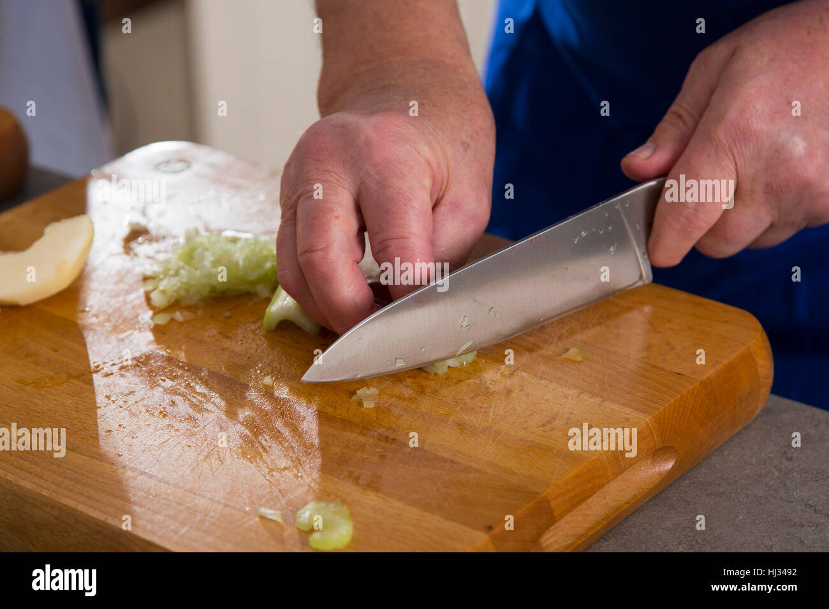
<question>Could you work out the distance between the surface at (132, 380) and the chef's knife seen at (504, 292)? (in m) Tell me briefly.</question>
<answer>About 0.188 m apart.</answer>
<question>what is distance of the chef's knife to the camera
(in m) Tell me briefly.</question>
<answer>About 0.675 m from the camera.</answer>
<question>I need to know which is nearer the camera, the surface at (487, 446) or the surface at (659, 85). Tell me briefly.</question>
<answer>That would be the surface at (487, 446).</answer>
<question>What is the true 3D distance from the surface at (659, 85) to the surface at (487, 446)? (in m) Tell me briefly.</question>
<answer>Looks like 0.285 m.</answer>
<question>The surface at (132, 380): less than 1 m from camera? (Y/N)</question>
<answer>Y</answer>
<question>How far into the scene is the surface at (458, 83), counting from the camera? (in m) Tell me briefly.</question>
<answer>That's 0.732 m.</answer>
